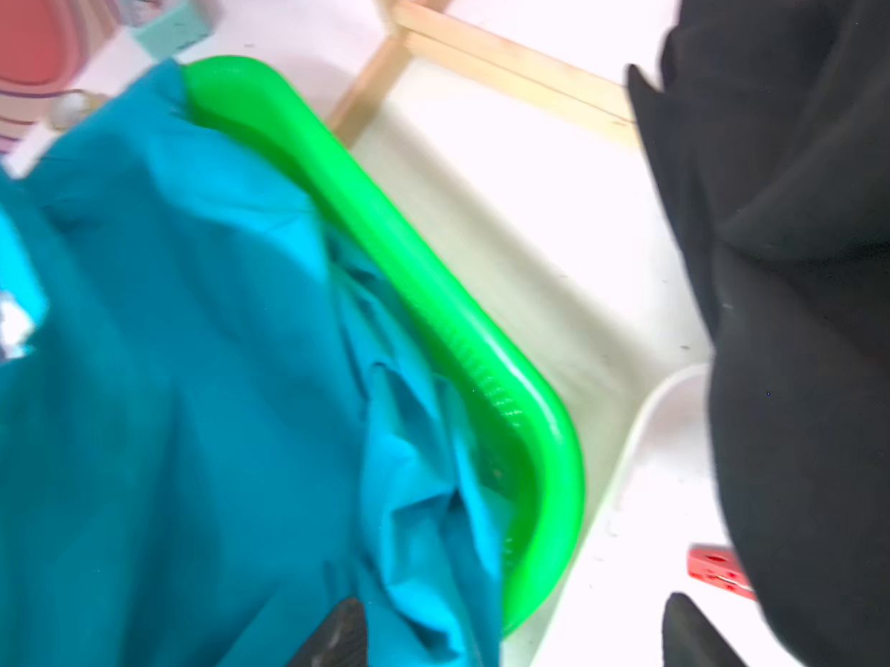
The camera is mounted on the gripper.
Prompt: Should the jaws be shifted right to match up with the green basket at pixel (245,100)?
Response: no

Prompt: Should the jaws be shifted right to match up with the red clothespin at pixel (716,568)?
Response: yes

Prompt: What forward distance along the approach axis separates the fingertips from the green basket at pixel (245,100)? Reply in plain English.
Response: The fingertips would draw even with the green basket at pixel (245,100) after a forward move of 30.3 cm.

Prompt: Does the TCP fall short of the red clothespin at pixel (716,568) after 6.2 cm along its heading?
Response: yes

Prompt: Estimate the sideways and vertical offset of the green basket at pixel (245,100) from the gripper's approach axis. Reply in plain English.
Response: The alignment correction needed for the green basket at pixel (245,100) in the tool frame is 19.3 cm left and 8.1 cm up.

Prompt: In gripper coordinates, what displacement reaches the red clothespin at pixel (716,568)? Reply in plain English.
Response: Using the gripper's own axes, the move from the fingertips to the red clothespin at pixel (716,568) is 11.0 cm right, 14.5 cm down and 13.7 cm forward.

